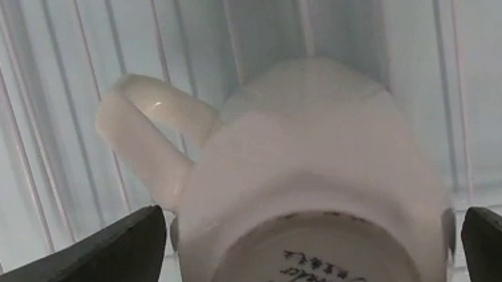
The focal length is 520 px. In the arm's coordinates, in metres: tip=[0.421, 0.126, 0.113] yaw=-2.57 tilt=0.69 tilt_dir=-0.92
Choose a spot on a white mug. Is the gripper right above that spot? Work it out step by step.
White mug: pixel (312, 237)
Going straight down, the gripper lands at: (312, 218)
Offset right in the image ≈ 0.004 m
Offset up in the image ≈ 0.009 m (measured in the arm's xy plane; from this camera angle, the point appears below the landing spot)
Image right, in the arm's axes = (cos(yaw), sin(yaw)) = (cos(-2.57), sin(-2.57)) = (-0.841, -0.541)
Image up, in the arm's axes = (-sin(yaw), cos(yaw)) = (0.541, -0.841)
Move = offset right · image right + offset up · image up = 0.004 · (-0.841, -0.541) + 0.009 · (0.541, -0.841) = (0.002, -0.010) m
Goal = tip + move = (0.421, 0.126) + (0.002, -0.010) = (0.423, 0.116) m
Distance to move = √(0.002² + (-0.010)²) = 0.010 m
Lined up (within 0.02 m)? 0.010 < 0.02, so yes
